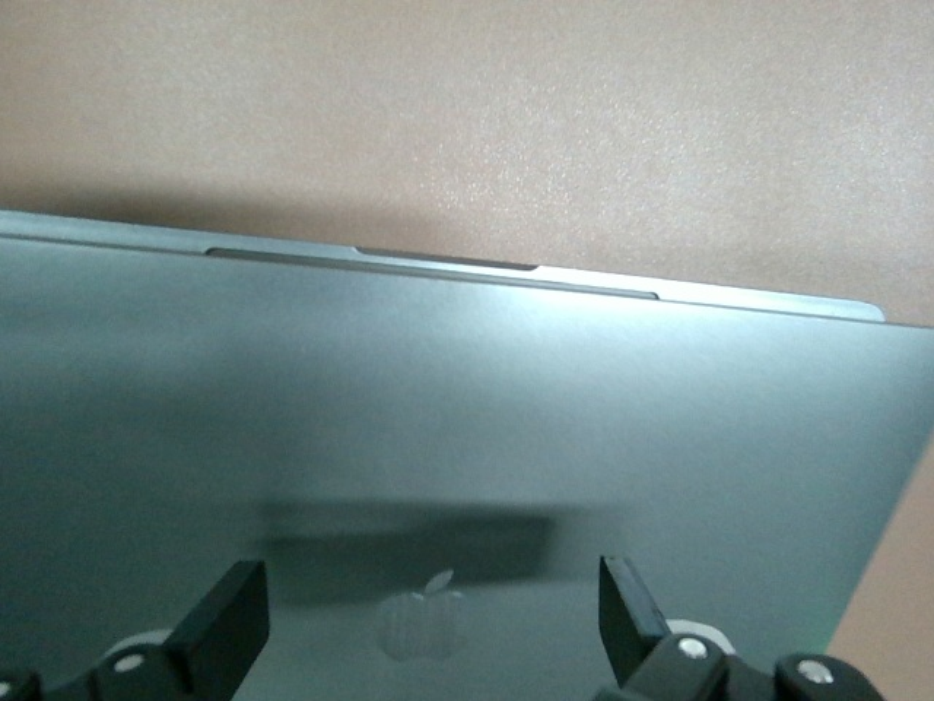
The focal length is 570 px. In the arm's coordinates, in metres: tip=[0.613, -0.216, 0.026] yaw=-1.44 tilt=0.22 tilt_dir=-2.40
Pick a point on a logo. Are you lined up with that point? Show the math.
Logo: at (426, 621)
Where the gripper would land: (433, 545)
Offset right in the image: about -0.003 m
Offset up in the image: about -0.029 m
Image right, in the arm's axes = (cos(yaw), sin(yaw)) = (cos(-1.44), sin(-1.44)) = (0.130, -0.991)
Image up, in the arm's axes = (-sin(yaw), cos(yaw)) = (0.991, 0.130)
Move = offset right * image right + offset up * image up = -0.003 * (0.130, -0.991) + (-0.029) * (0.991, 0.130) = (-0.029, -0.001) m
Goal = tip + move = (0.613, -0.216) + (-0.029, -0.001) = (0.584, -0.217) m
Length of the move = sqrt((-0.029)^2 + (-0.001)^2) = 0.029 m
Lined up (within 0.02 m)? 0.029 >= 0.02, so no
